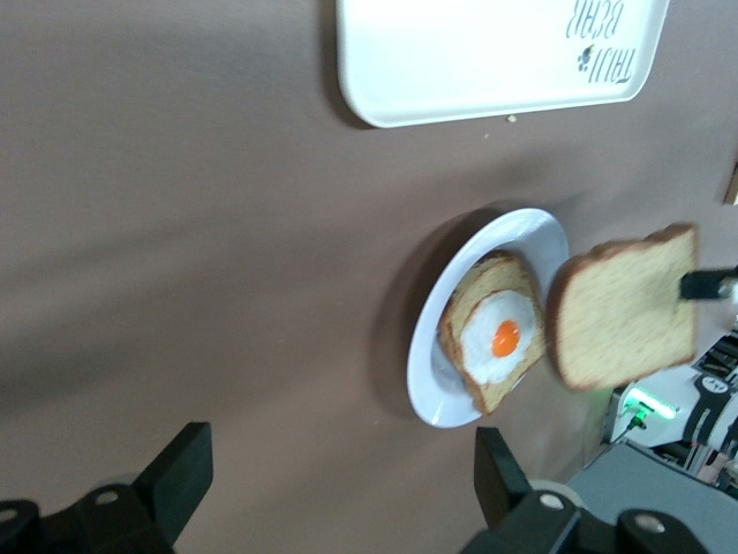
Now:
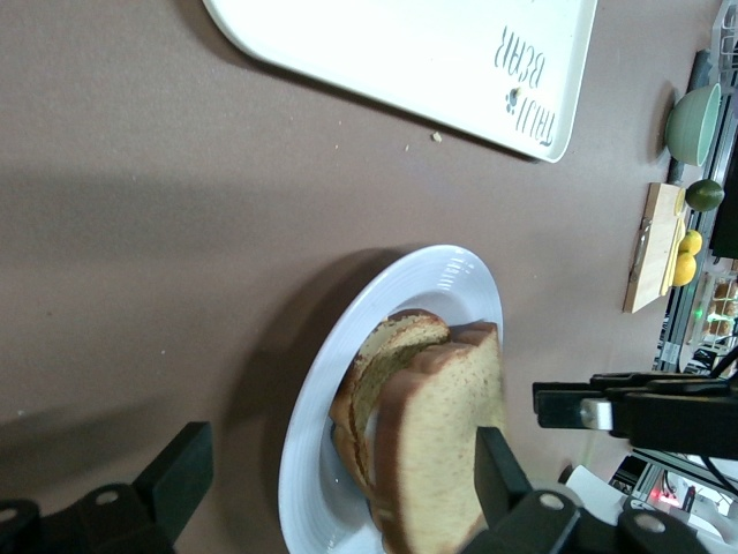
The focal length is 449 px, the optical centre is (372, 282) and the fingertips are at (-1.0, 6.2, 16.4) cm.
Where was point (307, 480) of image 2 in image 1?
[424, 368]
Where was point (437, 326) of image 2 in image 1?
[512, 263]
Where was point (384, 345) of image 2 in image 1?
[471, 282]
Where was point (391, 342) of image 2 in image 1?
[476, 279]
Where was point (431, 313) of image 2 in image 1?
[508, 253]
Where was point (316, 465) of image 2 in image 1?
[428, 360]
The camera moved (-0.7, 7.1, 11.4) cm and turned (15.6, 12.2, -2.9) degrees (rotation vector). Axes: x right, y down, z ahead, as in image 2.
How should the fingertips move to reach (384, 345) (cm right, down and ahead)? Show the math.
Match in image 1: (471, 282)
Lens distortion: small
Corrected for the turn = (471, 282) rotated by (-15.6, -12.2, 2.9) degrees = (372, 409)
Shift in y = 409 - 345 = 64 px
Pixels from centre = 409 - 282 = 127 px
Depth = (focal length * move down - pixels from centre * move ahead) / shift = (449 * 7.1 - 127 * 11.4) / 64 = (3187.9 - 1447.8) / 64 = 1740.1 / 64 = 27.2 cm
Right of the camera = (x - centre x) * depth / focal length = (384 - 372) * 27.2 / 449 = 0.7 cm
Down from the camera = (y - centre y) * depth / focal length = (345 - 282) * 27.2 / 449 = 3.8 cm
From the fingertips = (right, down, depth) - fingertips = (0.7, 3.8, 27.2) - (-1.0, 6.2, 16.4) = (1.7, -2.4, 10.8) cm
Is that point where the fingertips would close? no
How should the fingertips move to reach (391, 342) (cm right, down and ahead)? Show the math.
Match in image 1: (476, 279)
Lens distortion: small
Corrected for the turn = (476, 279) rotated by (-15.6, -12.2, 2.9) degrees = (377, 406)
Shift in y = 406 - 342 = 64 px
Pixels from centre = 406 - 282 = 124 px
Depth = (focal length * move down - pixels from centre * move ahead) / shift = (449 * 7.1 - 124 * 11.4) / 64 = (3187.9 - 1413.6) / 64 = 1774.3 / 64 = 27.7 cm
Right of the camera = (x - centre x) * depth / focal length = (391 - 372) * 27.7 / 449 = 1.2 cm
Down from the camera = (y - centre y) * depth / focal length = (342 - 282) * 27.7 / 449 = 3.7 cm
From the fingertips = (right, down, depth) - fingertips = (1.2, 3.7, 27.7) - (-1.0, 6.2, 16.4) = (2.2, -2.5, 11.3) cm
Is that point where the fingertips would close? no
